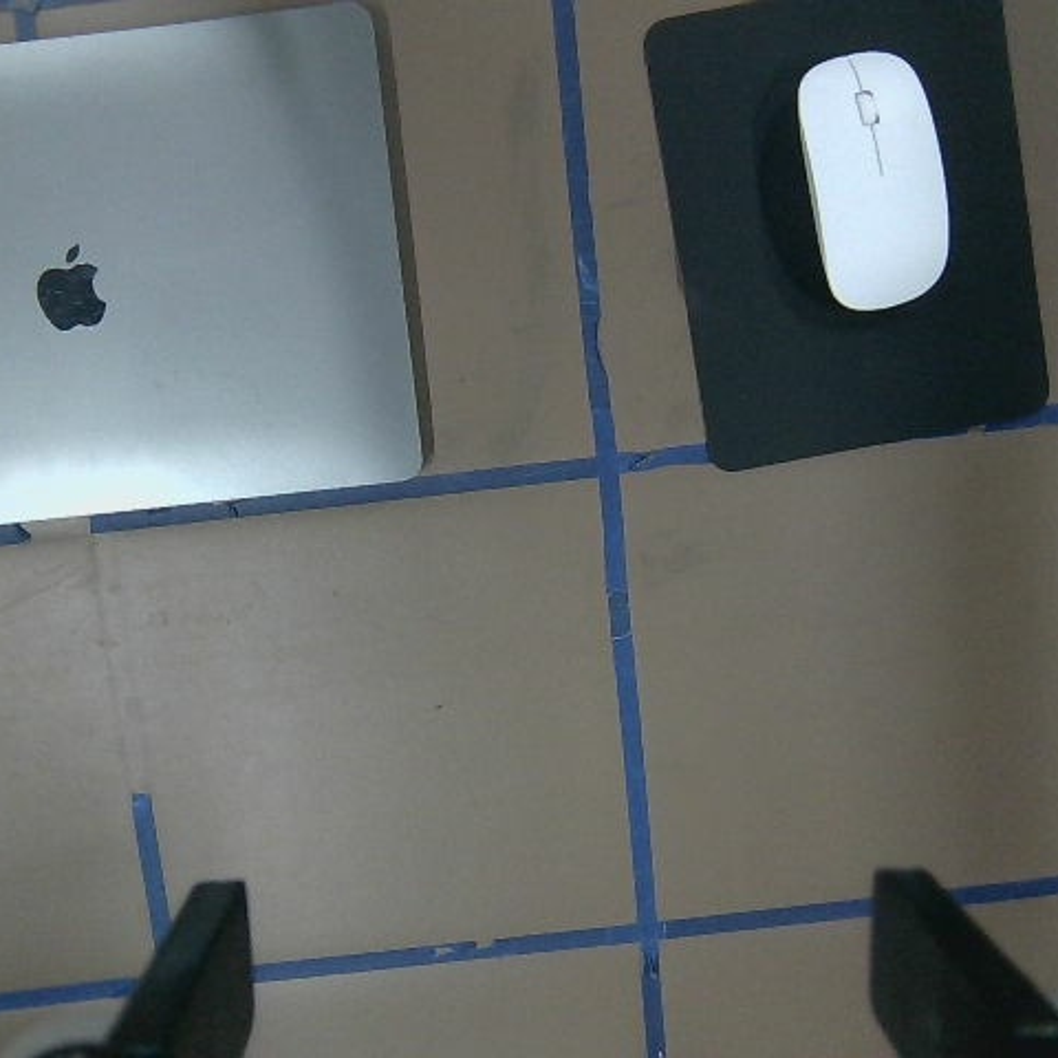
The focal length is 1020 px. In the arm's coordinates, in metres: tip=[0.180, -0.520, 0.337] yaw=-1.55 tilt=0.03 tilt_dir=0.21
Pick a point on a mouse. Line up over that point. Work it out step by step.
Mouse: at (878, 188)
Where the gripper would land: (510, 602)
Gap right in the image ≈ 0.166 m
Gap up in the image ≈ 0.187 m
Image right, in the arm's axes = (cos(yaw), sin(yaw)) = (cos(-1.55), sin(-1.55)) = (0.021, -1.000)
Image up, in the arm's axes = (-sin(yaw), cos(yaw)) = (1.000, 0.021)
Move = gap right × image right + gap up × image up = 0.166 × (0.021, -1.000) + 0.187 × (1.000, 0.021) = (0.190, -0.162) m
Goal = tip + move = (0.180, -0.520) + (0.190, -0.162) = (0.370, -0.682) m
Length of the move = √(0.190² + (-0.162)²) = 0.250 m
Lined up before moving (within 0.02 m)? 0.250 ≥ 0.02, so no
